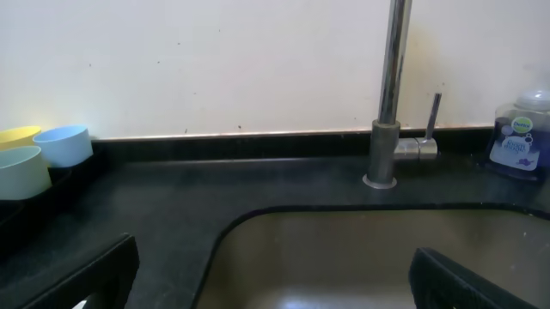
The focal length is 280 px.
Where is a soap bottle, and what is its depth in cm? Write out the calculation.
Location: (518, 148)
Edges: (517, 98), (517, 178)
Apparent span = 178 - 98 = 80 px
Actual span ≈ 11.8 cm
Depth = focal length × actual span / apparent span = 280 × 11.8 / 80 = 41.3 cm
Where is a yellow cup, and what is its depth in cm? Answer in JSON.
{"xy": [15, 137], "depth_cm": 47.2}
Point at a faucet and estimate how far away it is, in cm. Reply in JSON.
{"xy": [392, 148], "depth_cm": 39.0}
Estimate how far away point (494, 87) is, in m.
0.458
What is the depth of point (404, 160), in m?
0.403
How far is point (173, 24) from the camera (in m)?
0.430
